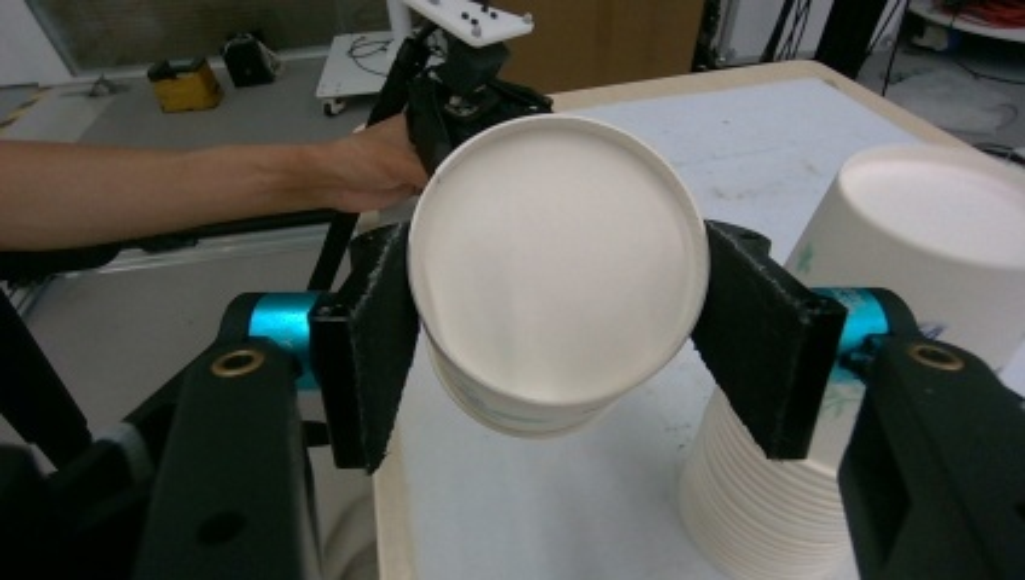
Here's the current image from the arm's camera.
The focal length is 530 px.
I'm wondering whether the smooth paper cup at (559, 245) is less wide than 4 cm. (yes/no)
no

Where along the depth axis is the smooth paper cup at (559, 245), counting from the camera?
Roughly 9.8 cm from the viewpoint.

